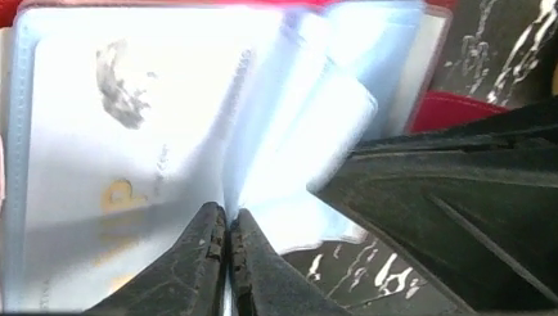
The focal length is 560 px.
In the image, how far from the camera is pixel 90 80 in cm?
11.6

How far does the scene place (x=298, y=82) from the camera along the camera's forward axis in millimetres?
154

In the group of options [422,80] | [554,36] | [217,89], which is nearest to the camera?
[217,89]

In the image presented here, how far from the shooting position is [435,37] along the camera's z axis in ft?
0.620

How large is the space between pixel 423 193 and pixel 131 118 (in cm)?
9.1

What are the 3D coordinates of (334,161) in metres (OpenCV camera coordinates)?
(0.017, 0.001, 0.178)

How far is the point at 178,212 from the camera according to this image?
0.505 ft

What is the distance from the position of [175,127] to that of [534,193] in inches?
4.00

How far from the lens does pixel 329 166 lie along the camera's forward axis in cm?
17.8

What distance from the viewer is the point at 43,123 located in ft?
0.373

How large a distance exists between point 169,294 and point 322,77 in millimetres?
93

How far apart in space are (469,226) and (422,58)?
0.058 metres

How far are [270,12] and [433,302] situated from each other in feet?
0.955

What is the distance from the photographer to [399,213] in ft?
0.583

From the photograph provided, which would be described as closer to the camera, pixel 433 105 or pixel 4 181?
pixel 4 181

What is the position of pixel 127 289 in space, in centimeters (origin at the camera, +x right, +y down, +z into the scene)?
(-2.3, 2.0, 8.4)

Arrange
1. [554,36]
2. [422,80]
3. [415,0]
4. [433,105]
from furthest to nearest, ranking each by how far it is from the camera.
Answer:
[554,36]
[433,105]
[422,80]
[415,0]

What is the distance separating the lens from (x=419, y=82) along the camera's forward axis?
7.68 inches

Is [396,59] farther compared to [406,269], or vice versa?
[406,269]

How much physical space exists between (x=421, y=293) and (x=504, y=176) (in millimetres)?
213

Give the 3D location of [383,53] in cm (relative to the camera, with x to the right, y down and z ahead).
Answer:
(3.2, -3.3, 17.6)

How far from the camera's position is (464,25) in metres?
0.209
